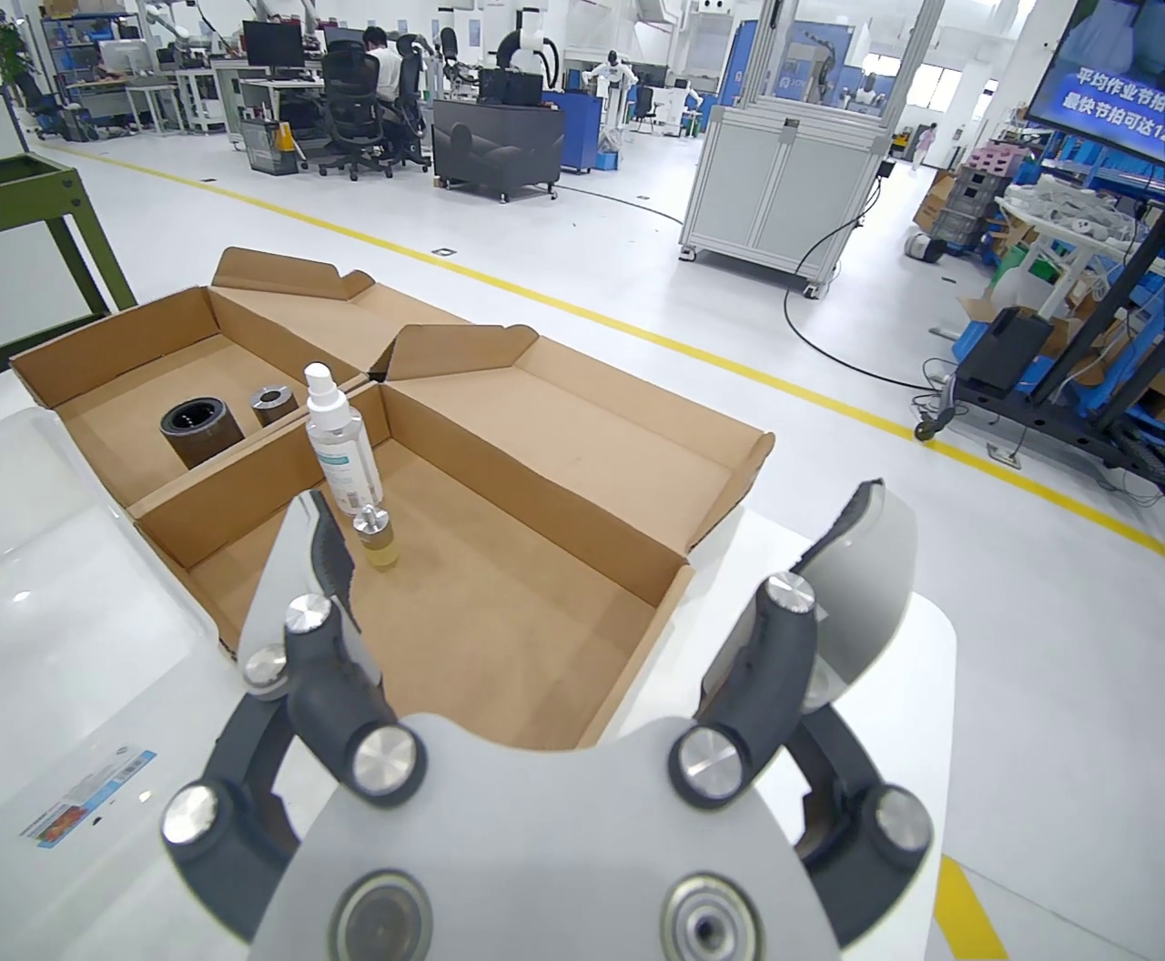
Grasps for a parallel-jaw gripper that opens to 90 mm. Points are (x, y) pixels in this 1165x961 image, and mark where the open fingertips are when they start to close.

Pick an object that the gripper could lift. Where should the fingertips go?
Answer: [[348, 551], [408, 529]]

